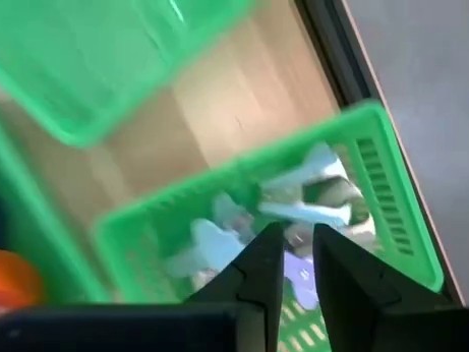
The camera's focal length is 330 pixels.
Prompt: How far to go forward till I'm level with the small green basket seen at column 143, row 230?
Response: 65 mm

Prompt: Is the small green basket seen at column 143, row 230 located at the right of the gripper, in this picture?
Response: no

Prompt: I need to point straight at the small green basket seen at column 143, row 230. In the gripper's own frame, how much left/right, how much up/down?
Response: 81 mm left; 32 mm down

